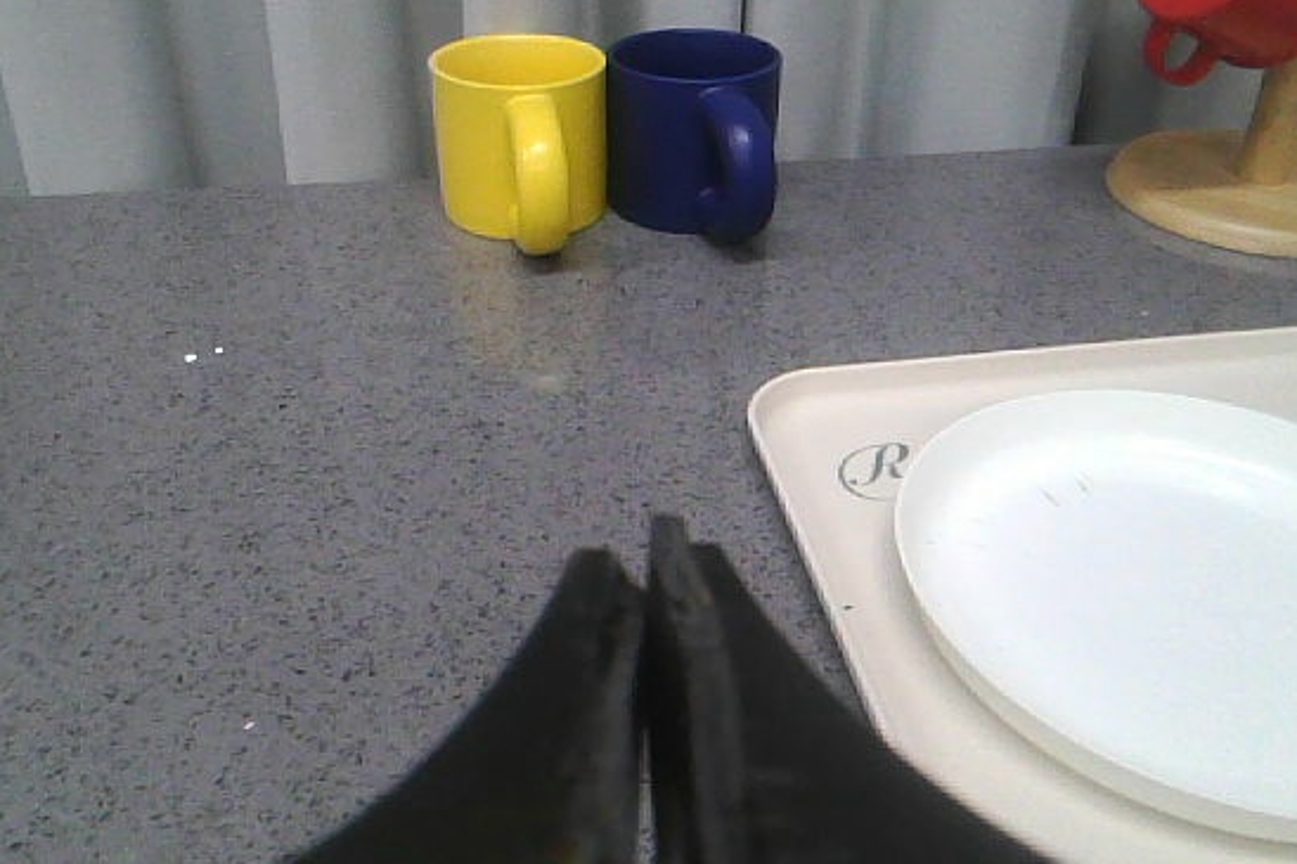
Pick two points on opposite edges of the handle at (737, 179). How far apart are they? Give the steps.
True size ≈ 7.1 cm
Opposite edges: (737, 88), (737, 240)
Size in the image = 240 - 88 = 152 px
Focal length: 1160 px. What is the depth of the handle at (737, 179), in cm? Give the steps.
Depth = focal length × true size / size in the image = 1160 × 7.1 / 152 = 54.2 cm
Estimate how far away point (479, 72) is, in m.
0.61
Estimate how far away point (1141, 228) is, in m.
0.60
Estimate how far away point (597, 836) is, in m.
0.07
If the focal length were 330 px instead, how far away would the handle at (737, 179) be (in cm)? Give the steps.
Depth = focal length × true size / size in the image = 330 × 7.1 / 152 = 15.4 cm
